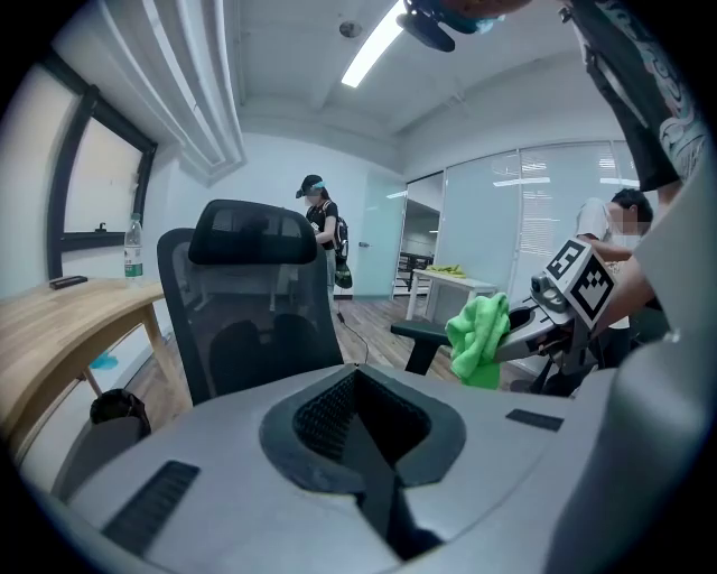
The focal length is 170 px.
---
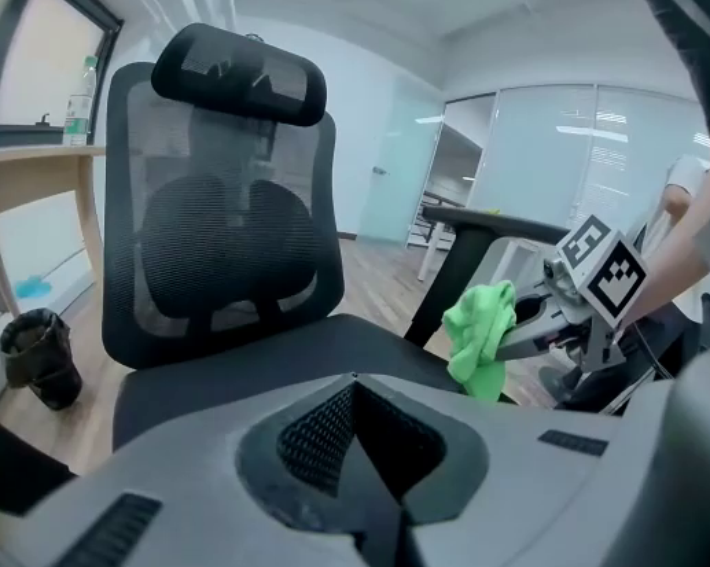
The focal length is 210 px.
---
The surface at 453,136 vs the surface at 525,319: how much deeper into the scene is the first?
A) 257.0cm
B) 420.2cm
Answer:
A
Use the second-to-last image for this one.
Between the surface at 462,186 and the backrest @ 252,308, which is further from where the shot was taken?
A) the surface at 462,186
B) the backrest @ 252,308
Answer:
A
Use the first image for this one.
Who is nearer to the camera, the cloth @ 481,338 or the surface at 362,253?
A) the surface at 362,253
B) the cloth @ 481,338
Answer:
B
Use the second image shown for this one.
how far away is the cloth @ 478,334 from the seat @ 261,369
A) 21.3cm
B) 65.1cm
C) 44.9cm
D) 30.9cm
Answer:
D
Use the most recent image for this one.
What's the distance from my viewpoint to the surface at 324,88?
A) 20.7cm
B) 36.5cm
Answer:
B
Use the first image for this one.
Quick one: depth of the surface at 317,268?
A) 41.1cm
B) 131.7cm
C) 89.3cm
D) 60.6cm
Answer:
D
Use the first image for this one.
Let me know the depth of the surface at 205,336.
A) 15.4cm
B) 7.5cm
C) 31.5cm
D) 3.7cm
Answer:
C
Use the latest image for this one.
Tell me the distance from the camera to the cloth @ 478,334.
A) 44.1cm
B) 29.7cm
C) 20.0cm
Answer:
C
